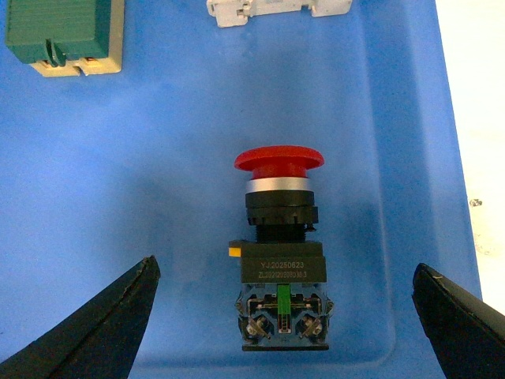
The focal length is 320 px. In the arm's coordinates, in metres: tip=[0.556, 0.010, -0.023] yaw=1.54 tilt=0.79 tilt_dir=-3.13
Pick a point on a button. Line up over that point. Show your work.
Button: at (278, 261)
Where the gripper would land: (277, 263)
Error right in the image ≈ 0.000 m
Error up in the image ≈ 0.001 m
Image right, in the arm's axes = (cos(yaw), sin(yaw)) = (cos(1.54), sin(1.54)) = (0.031, 1.000)
Image up, in the arm's axes = (-sin(yaw), cos(yaw)) = (-1.000, 0.031)
Move = error right * image right + error up * image up = 0.000 * (0.031, 1.000) + 0.001 * (-1.000, 0.031) = (-0.001, 0.000) m
New position = tip + move = (0.556, 0.010) + (-0.001, 0.000) = (0.555, 0.010) m
Length of the move = sqrt((-0.001)^2 + 0.000^2) = 0.001 m
Lined up before the move (within 0.02 m)? 0.001 < 0.02, so yes
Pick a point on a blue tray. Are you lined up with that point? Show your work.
Blue tray: at (158, 198)
Where the gripper would land: (277, 263)
Error right in the image ≈ -0.057 m
Error up in the image ≈ 0.032 m
Image right, in the arm's axes = (cos(yaw), sin(yaw)) = (cos(1.54), sin(1.54)) = (0.031, 1.000)
Image up, in the arm's axes = (-sin(yaw), cos(yaw)) = (-1.000, 0.031)
Move = error right * image right + error up * image up = -0.057 * (0.031, 1.000) + 0.032 * (-1.000, 0.031) = (-0.034, -0.056) m
New position = tip + move = (0.556, 0.010) + (-0.034, -0.056) = (0.522, -0.046) m
Length of the move = sqrt((-0.034)^2 + (-0.056)^2) = 0.066 m
Lined up (within 0.02 m)? 0.066 >= 0.02, so no
